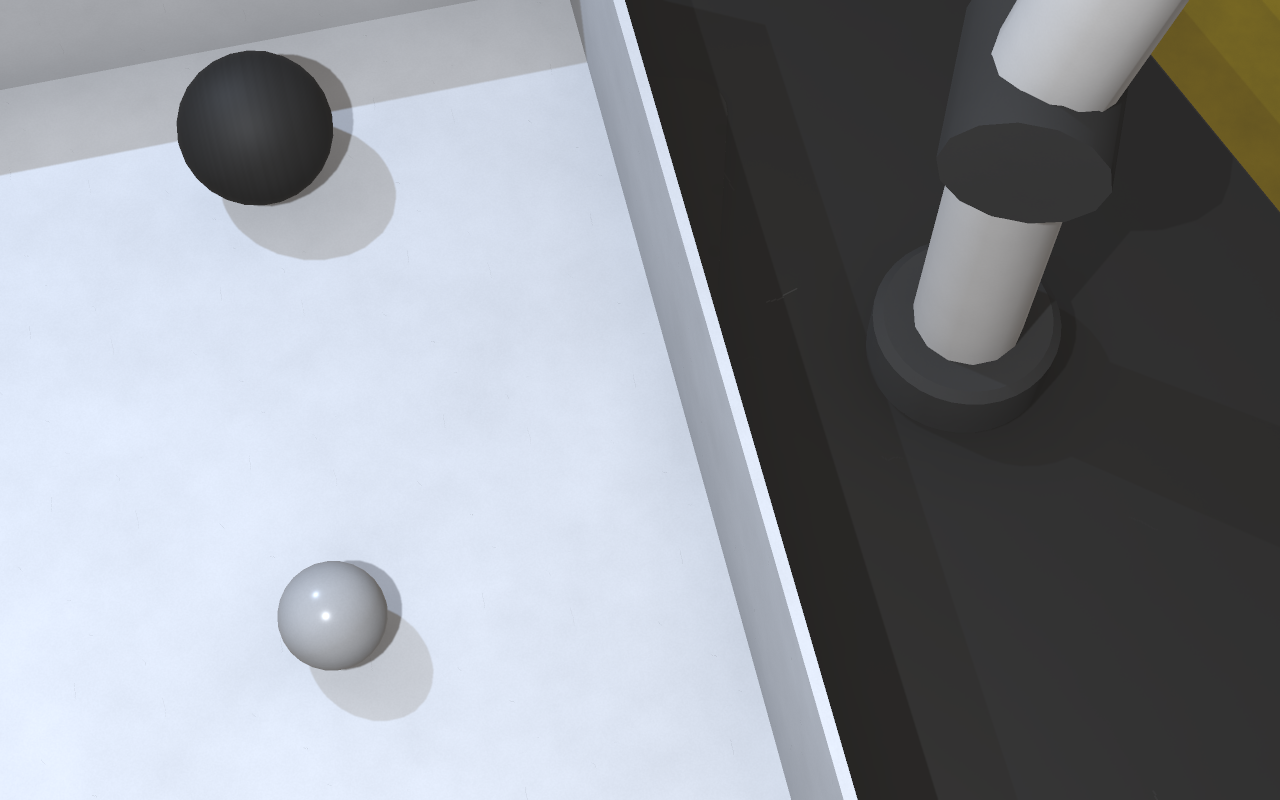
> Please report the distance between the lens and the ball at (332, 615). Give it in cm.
78.8
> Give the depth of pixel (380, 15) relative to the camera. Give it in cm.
95.9
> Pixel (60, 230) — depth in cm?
91.0
